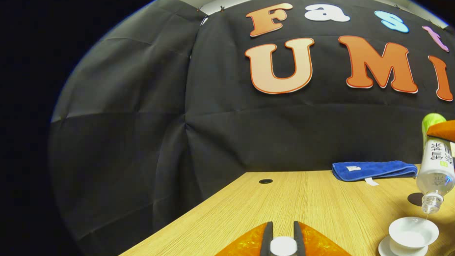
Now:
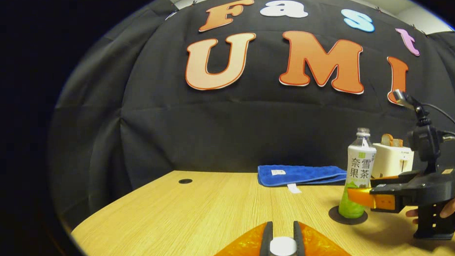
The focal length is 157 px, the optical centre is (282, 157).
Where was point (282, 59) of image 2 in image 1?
[344, 63]
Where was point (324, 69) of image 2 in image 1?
[382, 71]
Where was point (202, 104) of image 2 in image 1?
[274, 107]
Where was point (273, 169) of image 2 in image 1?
[347, 165]
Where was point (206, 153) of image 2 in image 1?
[284, 153]
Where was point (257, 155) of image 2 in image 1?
[330, 153]
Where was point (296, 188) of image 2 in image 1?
[373, 181]
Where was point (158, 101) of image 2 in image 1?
[226, 105]
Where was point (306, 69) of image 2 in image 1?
[368, 72]
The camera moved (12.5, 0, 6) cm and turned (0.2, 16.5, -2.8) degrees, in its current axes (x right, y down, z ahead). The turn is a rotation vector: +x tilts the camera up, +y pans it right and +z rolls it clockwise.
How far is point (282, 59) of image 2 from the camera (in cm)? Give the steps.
In image 1: (344, 63)
Lens distortion: too large to triangulate
Estimated depth ≈ 49.4 cm
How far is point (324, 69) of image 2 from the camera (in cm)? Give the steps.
In image 1: (382, 71)
Lens distortion: too large to triangulate
Estimated depth ≈ 49.8 cm
